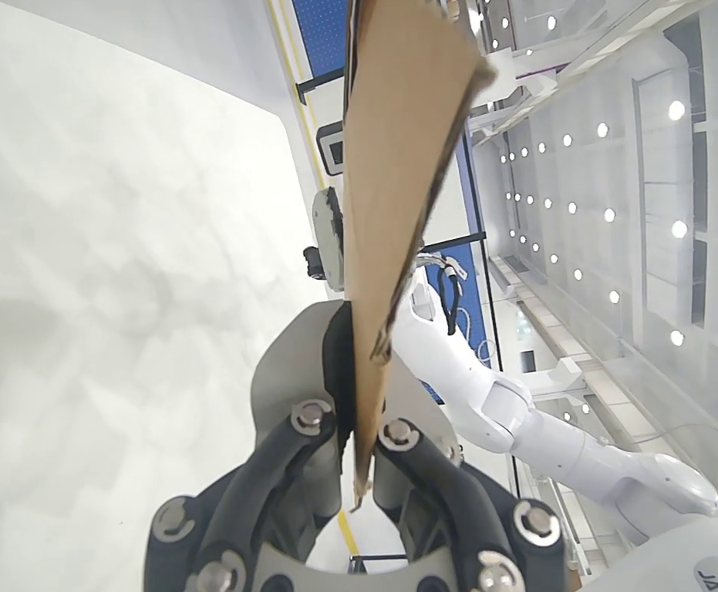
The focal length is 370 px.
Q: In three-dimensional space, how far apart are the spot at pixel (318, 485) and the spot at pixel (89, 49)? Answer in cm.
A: 36.5 centimetres
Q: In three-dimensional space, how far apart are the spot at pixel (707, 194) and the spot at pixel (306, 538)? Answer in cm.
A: 541.7 centimetres
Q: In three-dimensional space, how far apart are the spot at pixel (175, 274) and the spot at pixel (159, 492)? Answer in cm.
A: 18.3 centimetres
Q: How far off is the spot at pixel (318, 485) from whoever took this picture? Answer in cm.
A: Roughly 8.6 centimetres.
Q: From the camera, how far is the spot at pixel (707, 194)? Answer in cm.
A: Roughly 383.5 centimetres from the viewpoint.
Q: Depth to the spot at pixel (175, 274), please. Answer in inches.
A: 13.0 inches, roughly.
